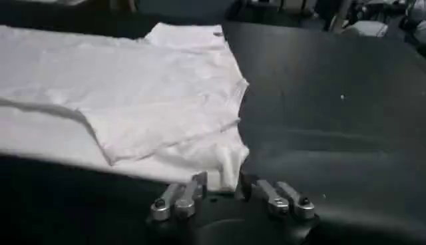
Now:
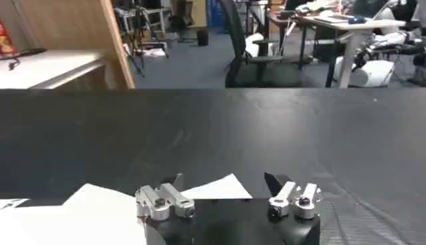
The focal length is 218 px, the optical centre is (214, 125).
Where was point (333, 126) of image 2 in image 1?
[298, 53]
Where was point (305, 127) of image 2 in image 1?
[280, 51]
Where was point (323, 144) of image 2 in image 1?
[288, 61]
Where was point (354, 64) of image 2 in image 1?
[346, 21]
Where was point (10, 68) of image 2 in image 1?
out of view
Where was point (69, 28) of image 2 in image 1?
out of view
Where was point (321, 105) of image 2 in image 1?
[296, 40]
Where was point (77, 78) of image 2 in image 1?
out of view
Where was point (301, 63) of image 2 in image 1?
[301, 17]
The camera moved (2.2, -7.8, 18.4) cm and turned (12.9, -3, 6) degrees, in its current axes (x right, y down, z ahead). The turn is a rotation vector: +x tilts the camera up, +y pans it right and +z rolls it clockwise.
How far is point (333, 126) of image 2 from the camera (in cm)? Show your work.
In image 1: (298, 53)
Lens distortion: small
With the camera's turn undone = (298, 53) rotated by (-12.9, 3, -6) degrees = (301, 95)
Parallax in x = 301 - 333 = -32 px
Pixels from centre = 301 - 214 = 87 px
Depth = (focal length * move right - pixels from centre * move ahead) / parallax = (218 * 2.2 - 87 * 18.4) / (-32) = (479.6 - 1600.8) / (-32) = -1121.2 / (-32) = 35.0 cm
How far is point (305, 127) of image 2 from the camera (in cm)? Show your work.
In image 1: (280, 51)
Lens distortion: small
With the camera's turn undone = (280, 51) rotated by (-12.9, 3, -6) degrees = (284, 95)
Parallax in y = 95 - 127 = -32 px
Pixels from centre = 95 - 125 = -30 px
Depth = (focal length * move down - pixels from centre * move ahead) / parallax = (218 * (-7.8) - (-30) * 18.4) / (-32) = (-1700.4 - (-552)) / (-32) = -1148.4 / (-32) = 35.9 cm
